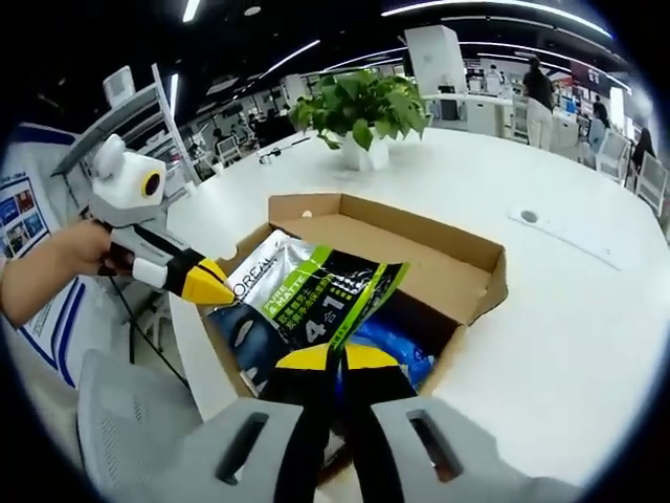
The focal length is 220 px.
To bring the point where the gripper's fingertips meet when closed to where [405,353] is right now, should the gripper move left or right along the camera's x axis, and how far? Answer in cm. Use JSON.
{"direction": "right", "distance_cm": 5.1}

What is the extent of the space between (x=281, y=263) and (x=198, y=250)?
0.466 metres

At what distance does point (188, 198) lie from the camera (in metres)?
1.081

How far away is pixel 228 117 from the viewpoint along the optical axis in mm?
4913

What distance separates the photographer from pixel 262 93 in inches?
194.02

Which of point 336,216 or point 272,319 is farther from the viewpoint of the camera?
point 336,216

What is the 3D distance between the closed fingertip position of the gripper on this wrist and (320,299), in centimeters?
3.8

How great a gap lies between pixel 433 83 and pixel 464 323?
5662 millimetres

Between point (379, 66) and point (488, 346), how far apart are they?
22.612 ft

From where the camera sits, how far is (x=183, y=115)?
428.7 centimetres

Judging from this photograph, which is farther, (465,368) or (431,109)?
(431,109)

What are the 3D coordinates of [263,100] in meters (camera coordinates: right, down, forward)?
(-2.090, -4.240, 5.042)

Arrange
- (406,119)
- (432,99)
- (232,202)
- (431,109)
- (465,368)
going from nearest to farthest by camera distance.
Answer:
1. (465,368)
2. (406,119)
3. (232,202)
4. (432,99)
5. (431,109)

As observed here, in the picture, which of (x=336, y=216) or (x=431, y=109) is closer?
(x=336, y=216)

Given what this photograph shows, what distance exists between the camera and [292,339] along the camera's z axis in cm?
14.4

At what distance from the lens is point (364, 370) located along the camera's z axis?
3.10 inches

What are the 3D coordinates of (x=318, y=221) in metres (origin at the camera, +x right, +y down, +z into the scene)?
(-0.028, -0.043, 0.354)

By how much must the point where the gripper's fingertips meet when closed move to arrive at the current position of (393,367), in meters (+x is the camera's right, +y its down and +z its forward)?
(0.012, -0.006, -0.049)

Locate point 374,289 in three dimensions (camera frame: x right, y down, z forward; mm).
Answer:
(23, 25, 130)

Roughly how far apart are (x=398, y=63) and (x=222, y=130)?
523.2 cm

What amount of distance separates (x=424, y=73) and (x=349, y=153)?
528.0cm

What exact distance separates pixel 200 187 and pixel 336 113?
114.2 cm

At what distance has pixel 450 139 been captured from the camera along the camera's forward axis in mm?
684

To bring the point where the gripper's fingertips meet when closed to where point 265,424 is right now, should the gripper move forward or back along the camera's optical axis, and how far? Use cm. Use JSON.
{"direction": "back", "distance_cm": 8.2}

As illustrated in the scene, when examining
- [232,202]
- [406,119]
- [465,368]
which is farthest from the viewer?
[232,202]

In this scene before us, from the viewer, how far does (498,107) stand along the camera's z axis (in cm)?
183.3

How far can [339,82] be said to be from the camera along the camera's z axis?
1.314ft
